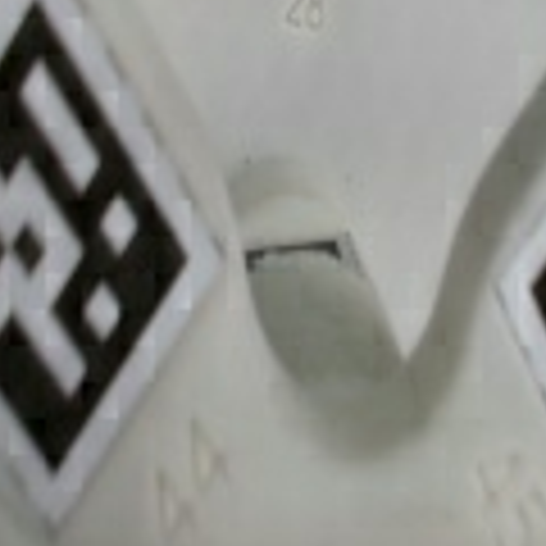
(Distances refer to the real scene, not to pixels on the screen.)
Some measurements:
Between the spot at pixel (x=11, y=129) and the spot at pixel (x=97, y=307), how far is it?
12 mm
Report the depth value at the spot at pixel (x=352, y=530).
80 mm
Say the depth of the spot at pixel (x=11, y=129).
71 mm
please estimate depth for the spot at pixel (x=511, y=229)
76 mm
